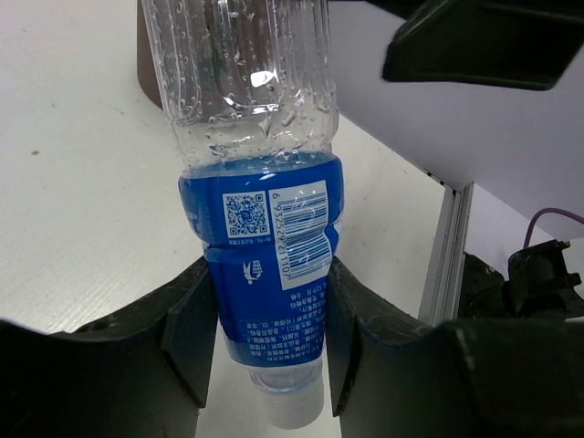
The camera is separated from pixel (427, 123) by 64.8 cm.
As the crow flies, pixel (473, 261) to pixel (144, 374) is 58.8 cm.
The distance from the camera to pixel (170, 405) comes out to 8.3 cm.
The camera depth at pixel (473, 261) is 55.9 cm.
Measured from the camera, the closer of pixel (31, 91) and pixel (144, 374) is pixel (144, 374).
The z-distance from the camera to pixel (526, 128) is 59.0 cm.
